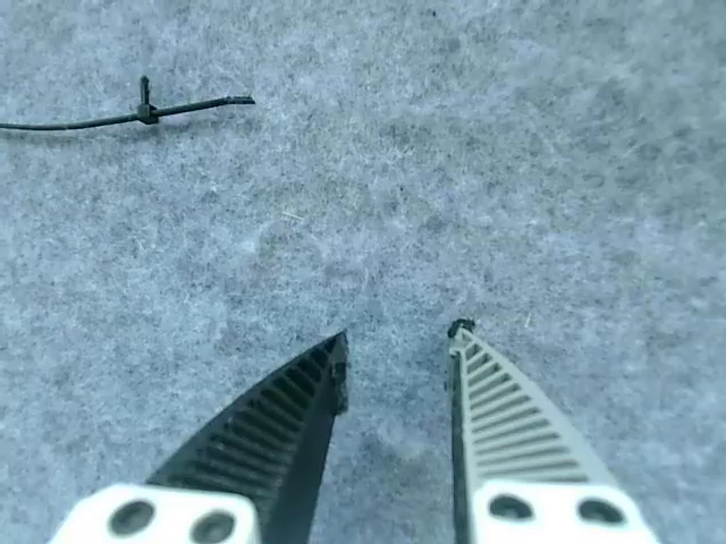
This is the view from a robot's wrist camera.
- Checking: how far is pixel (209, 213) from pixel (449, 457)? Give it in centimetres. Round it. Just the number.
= 9
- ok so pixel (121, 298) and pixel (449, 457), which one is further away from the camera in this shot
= pixel (121, 298)
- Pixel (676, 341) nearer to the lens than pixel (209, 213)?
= yes
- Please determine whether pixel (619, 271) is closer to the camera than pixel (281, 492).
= no
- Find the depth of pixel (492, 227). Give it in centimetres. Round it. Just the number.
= 13
